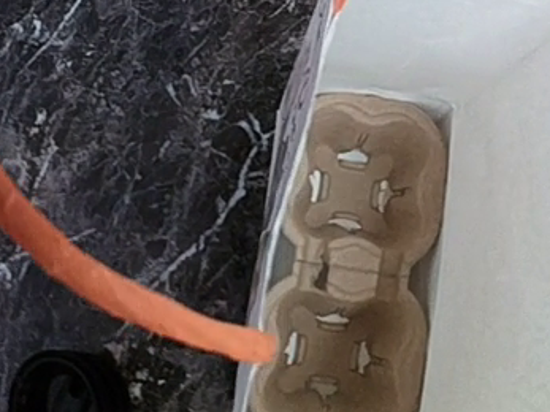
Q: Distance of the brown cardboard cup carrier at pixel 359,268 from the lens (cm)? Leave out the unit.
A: 27.8
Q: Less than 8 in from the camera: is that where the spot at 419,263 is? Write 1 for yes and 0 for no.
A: 0
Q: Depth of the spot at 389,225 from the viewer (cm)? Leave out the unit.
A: 28.2
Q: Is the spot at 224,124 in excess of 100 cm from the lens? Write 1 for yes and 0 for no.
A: 0
